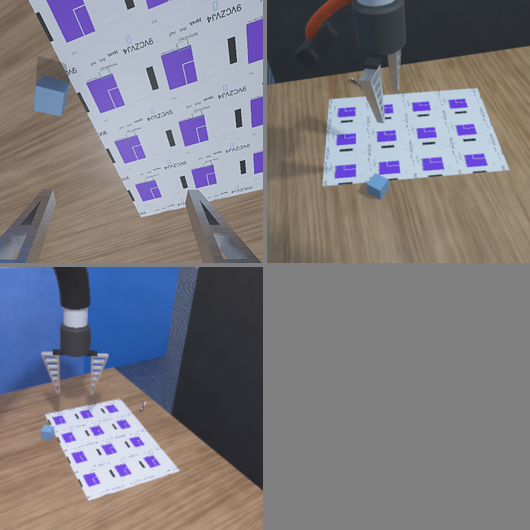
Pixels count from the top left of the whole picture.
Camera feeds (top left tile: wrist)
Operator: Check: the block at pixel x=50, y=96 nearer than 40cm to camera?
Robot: yes
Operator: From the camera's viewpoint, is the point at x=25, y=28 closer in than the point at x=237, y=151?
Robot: yes
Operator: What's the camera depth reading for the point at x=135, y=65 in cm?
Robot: 19.5cm
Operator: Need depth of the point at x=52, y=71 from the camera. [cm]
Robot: 19.4cm
